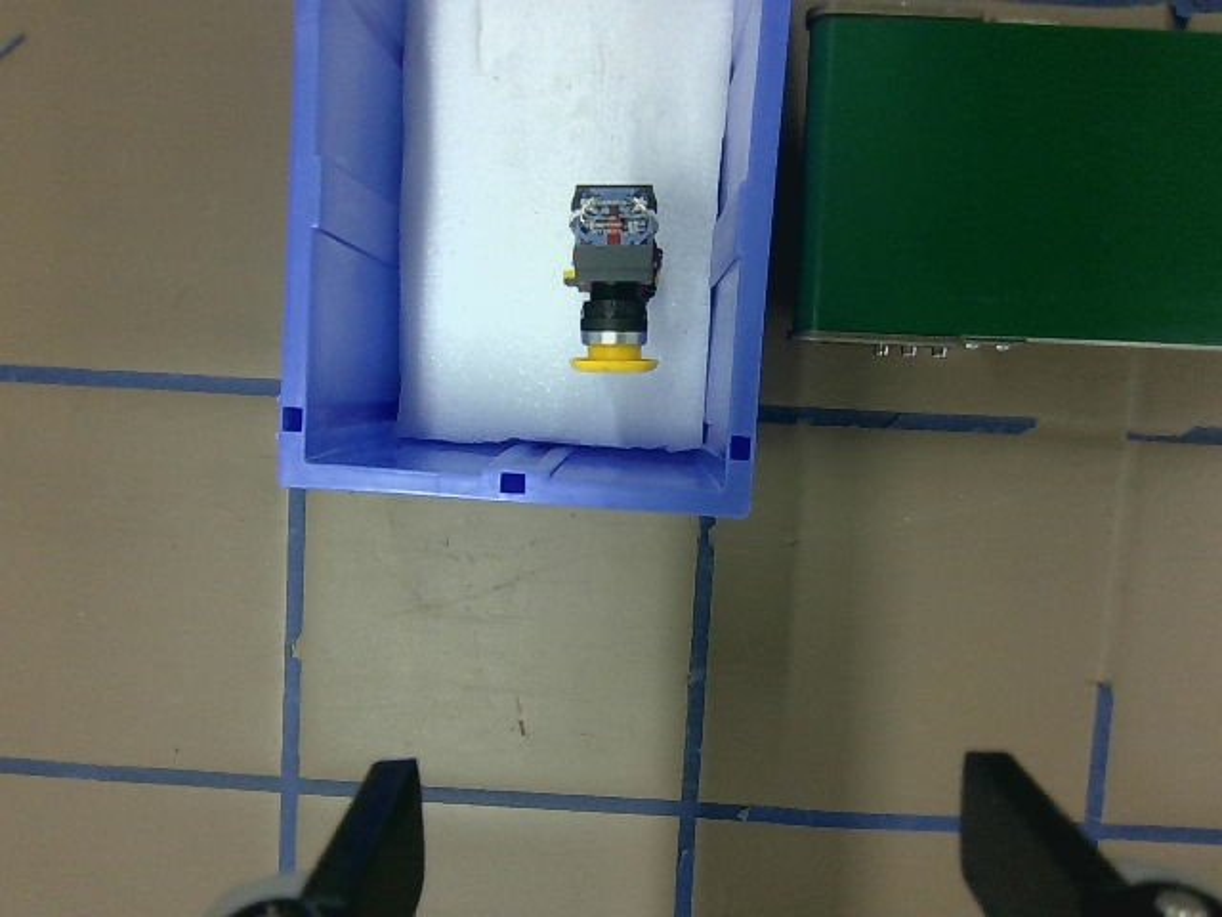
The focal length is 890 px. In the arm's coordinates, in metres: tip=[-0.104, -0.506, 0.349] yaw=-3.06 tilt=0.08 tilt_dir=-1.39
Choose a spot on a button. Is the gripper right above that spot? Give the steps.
Button: at (615, 289)
Spot straight below the gripper: (647, 538)
Offset right in the picture: about -0.014 m
Offset up in the picture: about 0.122 m
Picture right, in the arm's axes = (cos(yaw), sin(yaw)) = (cos(-3.06), sin(-3.06)) = (-0.997, -0.082)
Picture up, in the arm's axes = (-sin(yaw), cos(yaw)) = (0.082, -0.997)
Move = offset right * picture right + offset up * picture up = -0.014 * (-0.997, -0.082) + 0.122 * (0.082, -0.997) = (0.024, -0.120) m
Goal = tip + move = (-0.104, -0.506) + (0.024, -0.120) = (-0.080, -0.626) m
Distance to move = sqrt(0.024^2 + (-0.120)^2) = 0.122 m
Lined up (within 0.02 m)? 0.122 >= 0.02, so no
